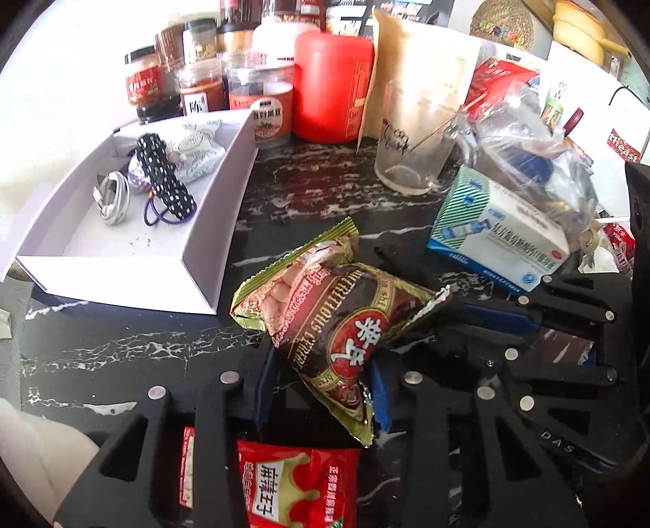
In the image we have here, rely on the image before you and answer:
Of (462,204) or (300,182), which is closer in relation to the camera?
(462,204)

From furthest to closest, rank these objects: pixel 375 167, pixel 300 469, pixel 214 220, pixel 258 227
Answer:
pixel 375 167
pixel 258 227
pixel 214 220
pixel 300 469

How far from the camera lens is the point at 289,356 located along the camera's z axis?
0.097 meters

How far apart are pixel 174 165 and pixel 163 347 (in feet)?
0.583

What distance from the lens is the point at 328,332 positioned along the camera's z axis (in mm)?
89

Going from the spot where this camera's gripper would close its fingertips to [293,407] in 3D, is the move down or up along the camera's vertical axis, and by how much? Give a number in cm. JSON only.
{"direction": "down", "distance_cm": 5.9}

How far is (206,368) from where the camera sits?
0.501 feet

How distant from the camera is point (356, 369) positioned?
90mm

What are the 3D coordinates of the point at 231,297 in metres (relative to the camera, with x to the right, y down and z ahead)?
(-0.071, 0.027, 0.188)

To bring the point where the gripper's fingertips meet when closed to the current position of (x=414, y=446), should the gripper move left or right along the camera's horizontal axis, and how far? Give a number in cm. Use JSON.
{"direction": "right", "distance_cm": 2.3}

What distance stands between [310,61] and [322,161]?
14.8 cm

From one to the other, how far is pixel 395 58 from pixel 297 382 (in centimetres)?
38.8

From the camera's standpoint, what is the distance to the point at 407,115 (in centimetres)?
21.4

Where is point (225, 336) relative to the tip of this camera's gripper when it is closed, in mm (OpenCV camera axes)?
(-71, 19, 39)

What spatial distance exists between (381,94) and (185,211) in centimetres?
30.5

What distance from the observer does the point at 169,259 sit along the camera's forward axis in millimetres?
125

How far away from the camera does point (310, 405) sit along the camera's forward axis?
146 mm

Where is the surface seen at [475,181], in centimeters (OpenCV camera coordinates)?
(13.4, -7.2, 18.0)

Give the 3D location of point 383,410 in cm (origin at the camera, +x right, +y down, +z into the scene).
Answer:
(2.0, 4.8, 7.0)

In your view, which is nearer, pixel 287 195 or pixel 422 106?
pixel 422 106

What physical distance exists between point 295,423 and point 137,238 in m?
0.236

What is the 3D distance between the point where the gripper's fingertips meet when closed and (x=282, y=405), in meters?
0.065

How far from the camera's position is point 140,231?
0.724 feet

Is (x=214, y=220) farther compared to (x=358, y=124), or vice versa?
(x=358, y=124)

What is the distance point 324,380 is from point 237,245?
0.164 metres

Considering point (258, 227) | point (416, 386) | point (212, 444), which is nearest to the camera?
point (212, 444)

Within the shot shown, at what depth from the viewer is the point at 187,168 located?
0.798ft
